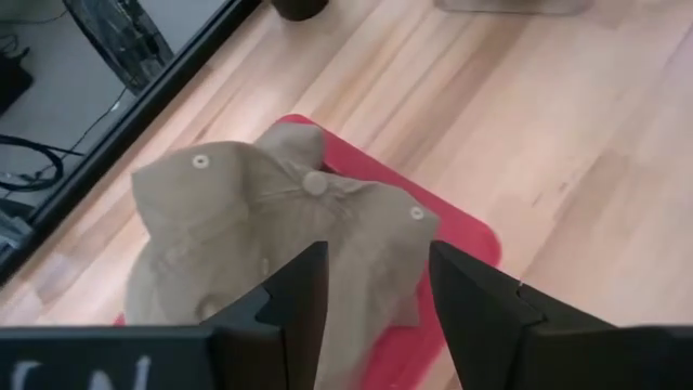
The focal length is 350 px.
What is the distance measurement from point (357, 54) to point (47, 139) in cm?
185.5

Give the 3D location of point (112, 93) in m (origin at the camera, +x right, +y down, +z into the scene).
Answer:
(-1.077, -0.476, 1.573)

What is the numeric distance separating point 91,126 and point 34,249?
1485mm

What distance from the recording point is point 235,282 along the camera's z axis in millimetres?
184

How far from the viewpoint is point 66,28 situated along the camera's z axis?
179.4 centimetres

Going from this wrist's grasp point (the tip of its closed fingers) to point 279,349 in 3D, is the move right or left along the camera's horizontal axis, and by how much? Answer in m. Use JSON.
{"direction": "left", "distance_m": 0.021}

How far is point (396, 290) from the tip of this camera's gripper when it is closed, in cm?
10.3

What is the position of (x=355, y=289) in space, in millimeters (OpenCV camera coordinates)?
(3, 50, 194)

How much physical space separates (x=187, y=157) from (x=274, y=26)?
0.865ft

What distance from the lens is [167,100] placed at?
1.271 ft

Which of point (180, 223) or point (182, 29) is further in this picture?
point (182, 29)

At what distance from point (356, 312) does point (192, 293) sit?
8.5 centimetres

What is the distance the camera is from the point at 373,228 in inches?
8.30

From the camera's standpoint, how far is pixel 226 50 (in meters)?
0.398

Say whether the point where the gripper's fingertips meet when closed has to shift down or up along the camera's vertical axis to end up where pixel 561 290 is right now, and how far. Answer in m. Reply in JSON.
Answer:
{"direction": "down", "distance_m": 0.047}

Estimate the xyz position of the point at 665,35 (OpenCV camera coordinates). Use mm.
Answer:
(267, -138, 293)

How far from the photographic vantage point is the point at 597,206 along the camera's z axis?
263 millimetres

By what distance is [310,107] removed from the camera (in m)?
0.348

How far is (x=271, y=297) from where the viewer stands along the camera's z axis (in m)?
0.070

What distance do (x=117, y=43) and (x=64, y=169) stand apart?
684mm

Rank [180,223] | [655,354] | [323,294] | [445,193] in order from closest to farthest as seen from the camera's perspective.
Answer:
[655,354], [323,294], [180,223], [445,193]

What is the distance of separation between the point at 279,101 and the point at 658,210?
0.333m

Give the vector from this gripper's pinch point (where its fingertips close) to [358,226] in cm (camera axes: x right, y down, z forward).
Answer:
(-0.4, -0.2, 10.3)

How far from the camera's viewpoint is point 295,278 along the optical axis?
79 millimetres

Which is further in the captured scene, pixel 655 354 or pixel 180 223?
pixel 180 223

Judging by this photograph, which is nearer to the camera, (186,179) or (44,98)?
(186,179)

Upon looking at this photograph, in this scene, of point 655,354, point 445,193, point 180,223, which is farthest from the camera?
point 445,193
